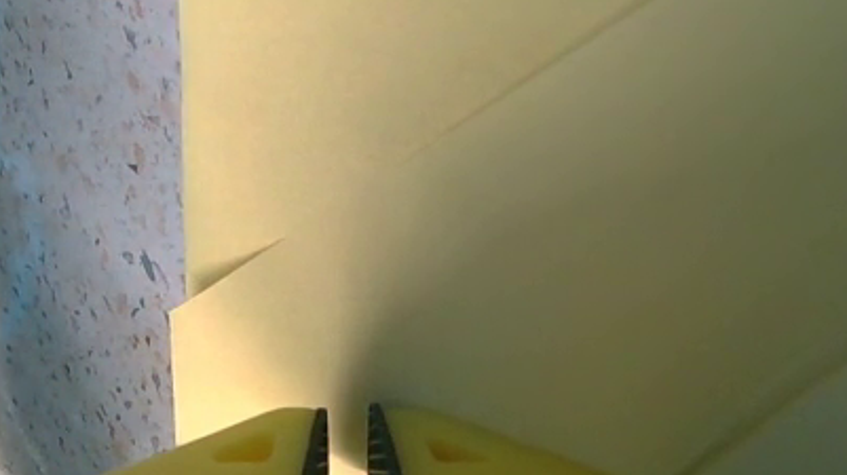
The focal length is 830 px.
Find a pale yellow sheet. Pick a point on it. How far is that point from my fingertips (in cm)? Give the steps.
Where the fingertips would meet: at (351, 448), depth: about 9.3 cm
Pale yellow sheet: at (681, 222), depth: about 6.2 cm
Forward = object depth - fingertip depth = 6.2 - 9.3 = -3.1 cm
Right of the fingertips: about 2.4 cm
Down from the fingertips: about -2.9 cm
Total distance = sqrt(forward^2 + right^2 + down^2) = sqrt((-3.1)^2 + 2.4^2 + (-2.9)^2) = 4.9 cm
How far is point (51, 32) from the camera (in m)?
0.135
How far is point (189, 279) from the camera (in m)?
0.112
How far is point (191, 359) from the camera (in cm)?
11.8
